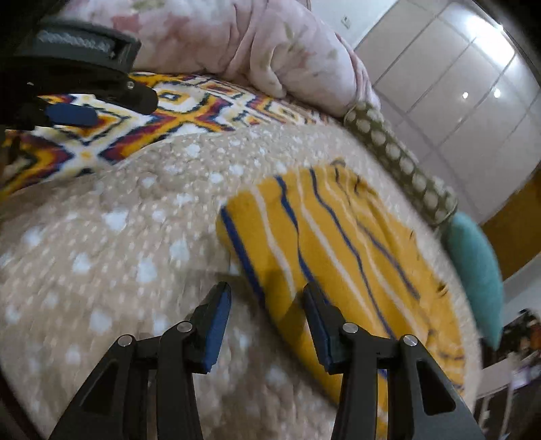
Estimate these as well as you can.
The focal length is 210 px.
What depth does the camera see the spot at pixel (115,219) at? 9.6 cm
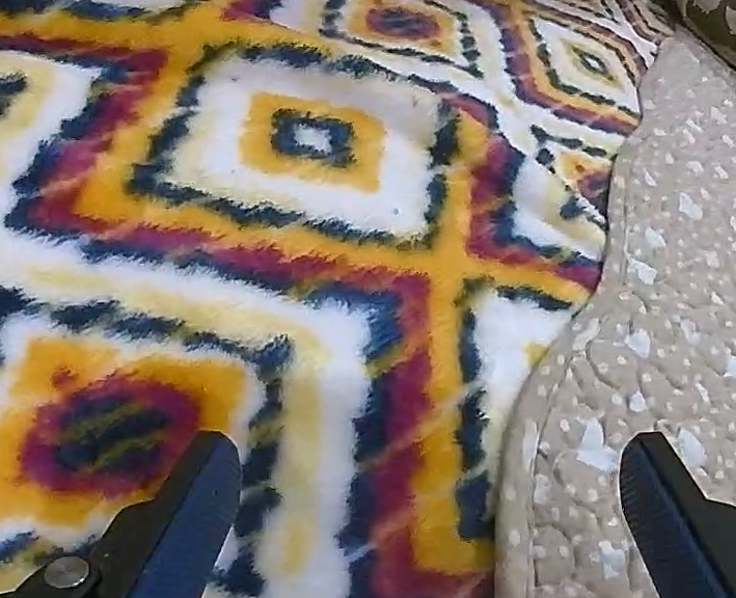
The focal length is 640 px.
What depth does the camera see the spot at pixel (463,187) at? 23.1 cm
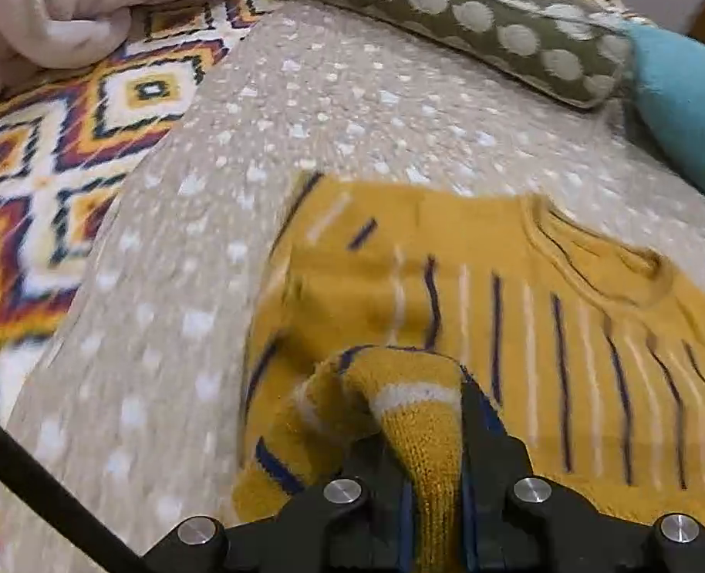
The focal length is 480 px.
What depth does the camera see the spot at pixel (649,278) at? 32.8 cm
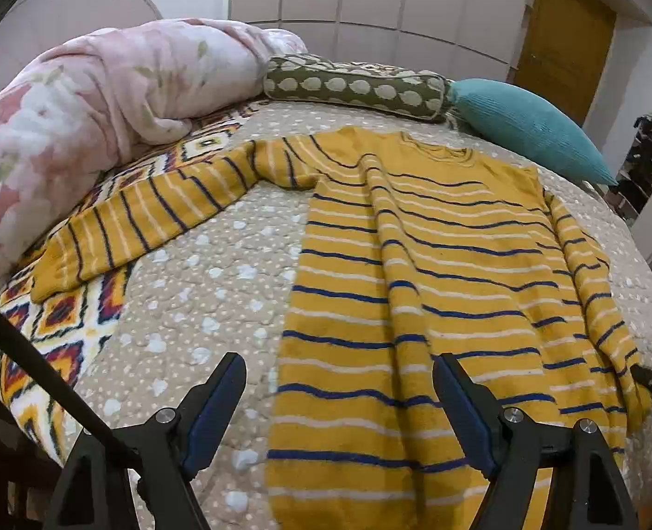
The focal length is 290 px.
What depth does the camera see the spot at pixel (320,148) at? 38.1 cm
